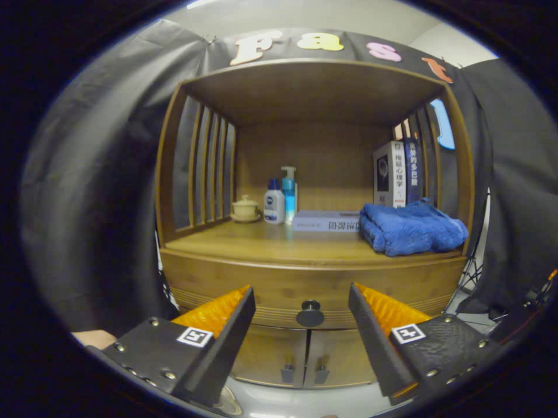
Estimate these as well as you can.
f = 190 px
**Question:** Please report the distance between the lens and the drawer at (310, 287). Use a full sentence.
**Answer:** From where the picture was taken, the drawer at (310, 287) is about 24.2 centimetres away.

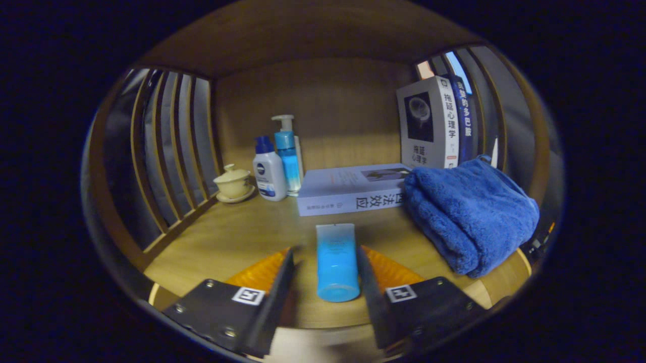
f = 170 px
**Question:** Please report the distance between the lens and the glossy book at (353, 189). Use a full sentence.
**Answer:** From where the picture was taken, the glossy book at (353, 189) is about 24.8 centimetres away.

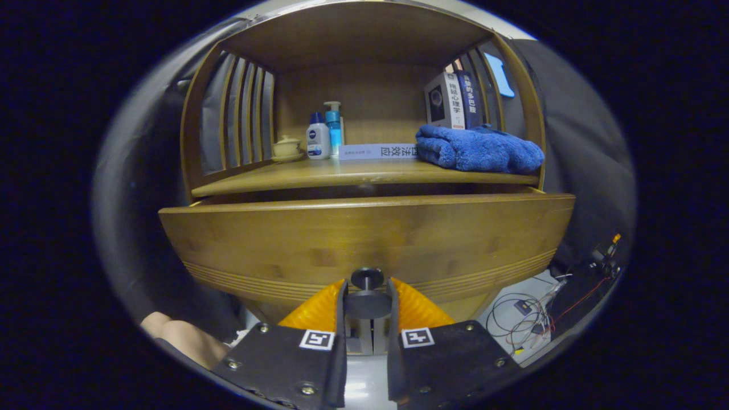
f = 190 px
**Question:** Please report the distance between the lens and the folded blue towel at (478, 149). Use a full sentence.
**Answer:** From where the picture was taken, the folded blue towel at (478, 149) is about 17.8 centimetres away.

